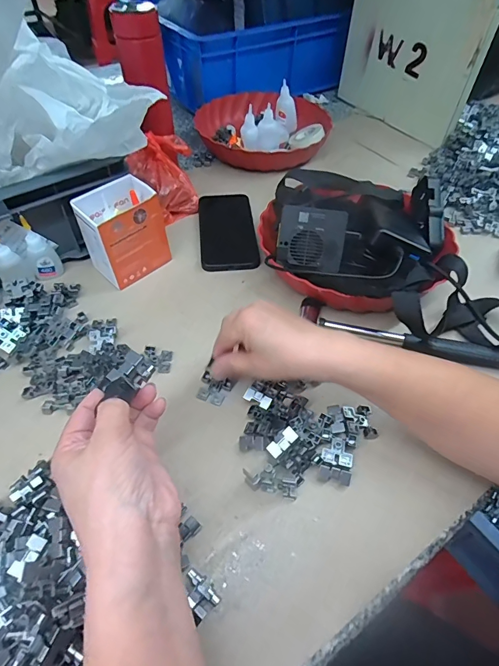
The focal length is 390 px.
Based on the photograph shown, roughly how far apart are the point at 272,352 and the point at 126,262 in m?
0.25

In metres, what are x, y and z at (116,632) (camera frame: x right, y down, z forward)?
(-0.066, 0.148, 0.193)

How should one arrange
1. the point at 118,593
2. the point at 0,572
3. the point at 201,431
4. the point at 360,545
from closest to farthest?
the point at 118,593 < the point at 0,572 < the point at 360,545 < the point at 201,431

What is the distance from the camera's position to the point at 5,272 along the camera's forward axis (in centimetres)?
47.2

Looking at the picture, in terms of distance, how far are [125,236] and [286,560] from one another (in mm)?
372

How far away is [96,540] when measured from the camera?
0.673 feet

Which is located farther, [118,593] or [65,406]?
[65,406]

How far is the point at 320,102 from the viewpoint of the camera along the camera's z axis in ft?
2.87

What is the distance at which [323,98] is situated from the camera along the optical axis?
87.2 centimetres

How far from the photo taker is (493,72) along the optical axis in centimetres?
81.0

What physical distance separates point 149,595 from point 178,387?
21.9cm

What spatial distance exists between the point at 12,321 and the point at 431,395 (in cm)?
44.2

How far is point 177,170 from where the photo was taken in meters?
0.58

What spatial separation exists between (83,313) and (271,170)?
15.93 inches

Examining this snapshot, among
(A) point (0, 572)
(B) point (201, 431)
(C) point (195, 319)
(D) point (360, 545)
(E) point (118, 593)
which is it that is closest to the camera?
(E) point (118, 593)

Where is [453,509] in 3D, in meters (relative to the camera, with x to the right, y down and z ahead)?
(0.176, 0.153, 0.337)

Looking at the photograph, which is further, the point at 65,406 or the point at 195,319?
the point at 195,319

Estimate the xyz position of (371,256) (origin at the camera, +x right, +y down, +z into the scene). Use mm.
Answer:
(142, -89, 454)

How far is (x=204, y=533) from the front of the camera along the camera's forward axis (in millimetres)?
318

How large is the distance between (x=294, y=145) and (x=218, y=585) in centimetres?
68.1

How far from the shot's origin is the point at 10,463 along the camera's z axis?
0.36m

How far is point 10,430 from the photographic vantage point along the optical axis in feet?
1.24

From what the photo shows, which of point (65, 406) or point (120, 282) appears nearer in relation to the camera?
point (65, 406)
